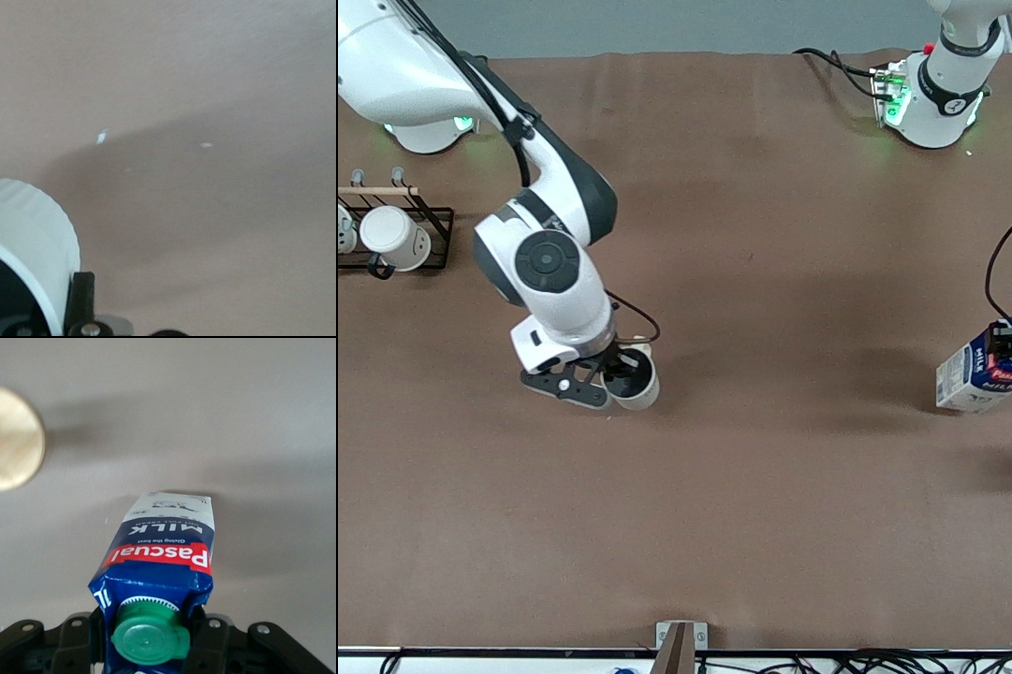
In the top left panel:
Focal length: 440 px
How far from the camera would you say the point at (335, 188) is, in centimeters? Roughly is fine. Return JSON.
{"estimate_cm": 26}
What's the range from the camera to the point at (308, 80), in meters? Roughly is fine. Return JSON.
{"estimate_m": 0.25}
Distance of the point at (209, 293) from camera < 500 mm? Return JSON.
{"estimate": true}
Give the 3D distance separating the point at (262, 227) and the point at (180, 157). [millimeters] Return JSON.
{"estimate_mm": 62}
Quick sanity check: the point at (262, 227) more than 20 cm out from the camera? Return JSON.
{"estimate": true}
